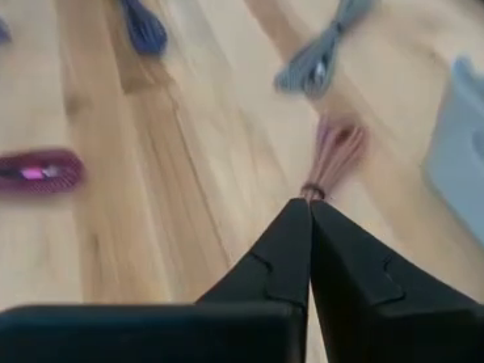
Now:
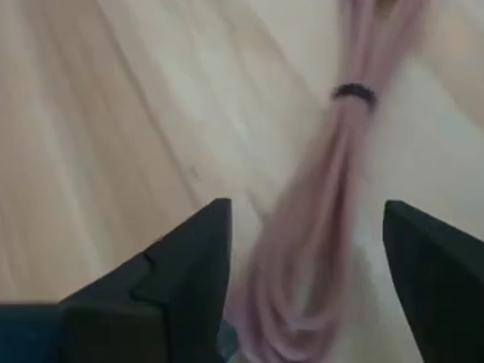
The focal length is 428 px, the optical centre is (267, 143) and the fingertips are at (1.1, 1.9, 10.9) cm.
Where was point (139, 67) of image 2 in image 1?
[197, 162]
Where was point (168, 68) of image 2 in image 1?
[213, 165]
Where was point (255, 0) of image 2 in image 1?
[268, 131]
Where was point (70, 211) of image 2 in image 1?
[150, 235]
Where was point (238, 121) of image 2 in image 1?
[248, 199]
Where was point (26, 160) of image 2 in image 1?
[130, 204]
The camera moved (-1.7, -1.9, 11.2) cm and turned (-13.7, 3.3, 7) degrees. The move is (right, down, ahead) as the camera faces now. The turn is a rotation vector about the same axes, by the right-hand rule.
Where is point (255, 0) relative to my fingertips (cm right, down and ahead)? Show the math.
Match in image 1: (268, 131)
Lens distortion: small
Without the rotation = (268, 131) rotated by (13.7, -3.3, -7) degrees = (235, 28)
Disparity in y = 28 - 0 = 28 px
Pixels from centre = 28 - 143 = -115 px
Depth = (focal length × move down - pixels from centre × move ahead) / disparity = (428 × (-1.9) - (-115) × 11.2) / 28 = (-813.2 - (-1288)) / 28 = 474.8 / 28 = 17.0 cm
Right of the camera = (x - centre x) × depth / focal length = (255 - 267) × 17.0 / 428 = -0.5 cm
Down from the camera = (y - centre y) × depth / focal length = (0 - 143) × 17.0 / 428 = -5.7 cm
From the fingertips = (right, down, depth) - fingertips = (-0.5, -5.7, 17.0) - (1.1, 1.9, 10.9) = (-1.6, -7.6, 6.1) cm
Would closing now pinch that exact spot? no
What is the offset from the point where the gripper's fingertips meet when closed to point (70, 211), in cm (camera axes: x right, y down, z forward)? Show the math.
Match in image 1: (150, 235)
Lens distortion: small
Without the rotation = (150, 235) rotated by (13.7, -3.3, -7) degrees = (132, 147)
Disparity in y = 147 - 211 = -64 px
Pixels from centre = 147 - 143 = 4 px
Depth = (focal length × move down - pixels from centre × move ahead) / disparity = (428 × (-1.9) - 4 × 11.2) / (-64) = (-813.2 - 44.8) / (-64) = -858 / (-64) = 13.4 cm
Right of the camera = (x - centre x) × depth / focal length = (70 - 267) × 13.4 / 428 = -6.2 cm
Down from the camera = (y - centre y) × depth / focal length = (211 - 143) × 13.4 / 428 = 2.1 cm
From the fingertips = (right, down, depth) - fingertips = (-6.2, 2.1, 13.4) - (1.1, 1.9, 10.9) = (-7.3, 0.2, 2.5) cm
Would closing now pinch that exact spot? no
